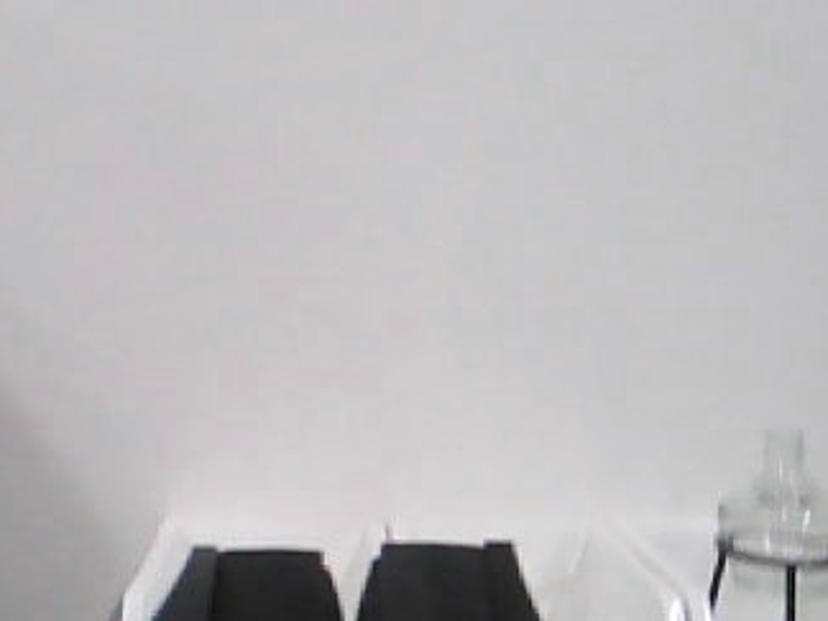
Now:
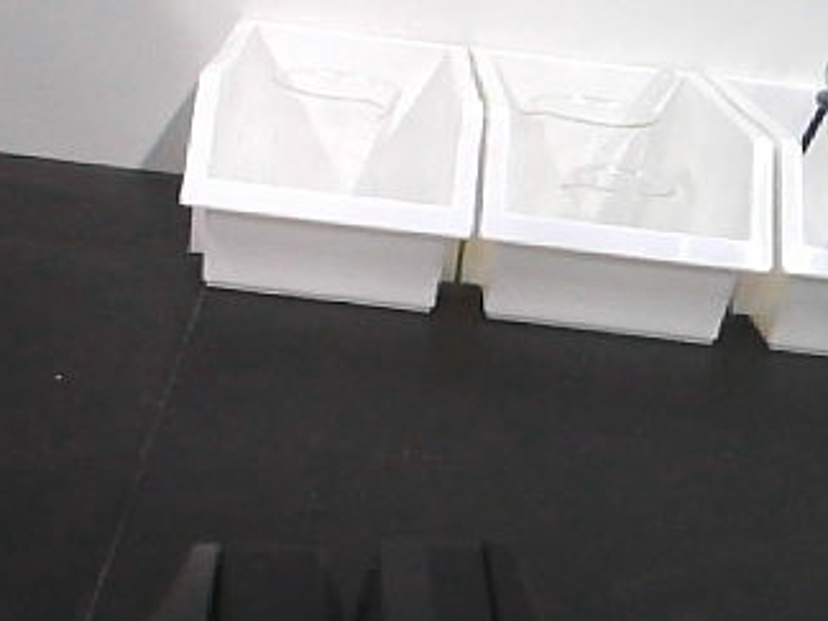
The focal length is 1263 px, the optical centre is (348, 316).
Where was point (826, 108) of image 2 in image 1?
[725, 553]
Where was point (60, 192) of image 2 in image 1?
out of view
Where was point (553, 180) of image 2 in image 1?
out of view
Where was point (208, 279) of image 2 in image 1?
out of view
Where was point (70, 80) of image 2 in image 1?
[0, 604]
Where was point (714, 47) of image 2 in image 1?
[614, 503]
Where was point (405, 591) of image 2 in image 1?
on the gripper
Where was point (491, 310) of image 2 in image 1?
out of view
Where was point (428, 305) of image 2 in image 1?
out of view
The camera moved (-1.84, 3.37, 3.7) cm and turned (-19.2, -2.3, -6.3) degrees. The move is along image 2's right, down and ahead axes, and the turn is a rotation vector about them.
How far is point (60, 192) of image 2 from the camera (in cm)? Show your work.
In image 1: out of view, so can't triangulate
Depth: about 81.4 cm
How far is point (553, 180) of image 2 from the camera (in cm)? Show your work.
In image 1: out of view, so can't triangulate
Depth: about 70.6 cm
